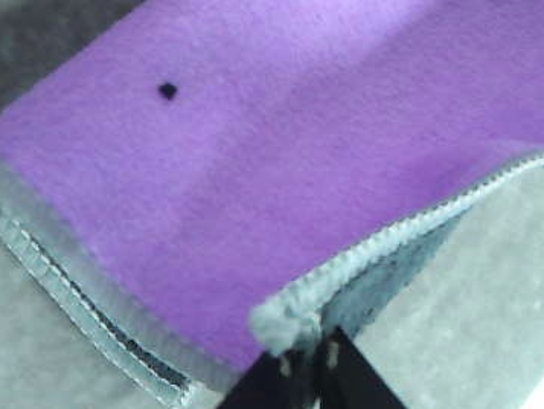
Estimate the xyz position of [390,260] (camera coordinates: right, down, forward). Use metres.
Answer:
(0.022, 0.010, 0.127)

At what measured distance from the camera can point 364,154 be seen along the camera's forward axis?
18.5 cm

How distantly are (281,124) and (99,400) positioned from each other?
10.0cm

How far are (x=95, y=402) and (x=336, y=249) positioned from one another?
90mm

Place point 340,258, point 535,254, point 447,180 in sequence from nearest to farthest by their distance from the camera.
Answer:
point 340,258, point 447,180, point 535,254

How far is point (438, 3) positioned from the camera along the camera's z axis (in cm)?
19.9

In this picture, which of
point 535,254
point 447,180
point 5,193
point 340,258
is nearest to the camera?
point 340,258

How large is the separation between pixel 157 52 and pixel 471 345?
0.734 feet

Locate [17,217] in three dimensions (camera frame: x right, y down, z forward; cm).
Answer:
(-5.7, 0.3, 16.1)

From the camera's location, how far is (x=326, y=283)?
0.370 feet

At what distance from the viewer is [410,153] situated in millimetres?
187

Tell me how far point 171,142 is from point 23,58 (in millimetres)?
40

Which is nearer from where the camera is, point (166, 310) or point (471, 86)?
point (166, 310)

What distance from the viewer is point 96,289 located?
165 mm

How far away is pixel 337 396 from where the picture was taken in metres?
0.10

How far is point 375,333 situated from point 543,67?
0.13 metres

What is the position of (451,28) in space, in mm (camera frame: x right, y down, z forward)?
(53, -52, 199)

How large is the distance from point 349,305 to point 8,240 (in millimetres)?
98

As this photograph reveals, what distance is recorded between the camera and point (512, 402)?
365 millimetres

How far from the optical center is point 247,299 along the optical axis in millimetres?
164

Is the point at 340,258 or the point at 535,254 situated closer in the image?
the point at 340,258

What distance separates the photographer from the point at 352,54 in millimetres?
191
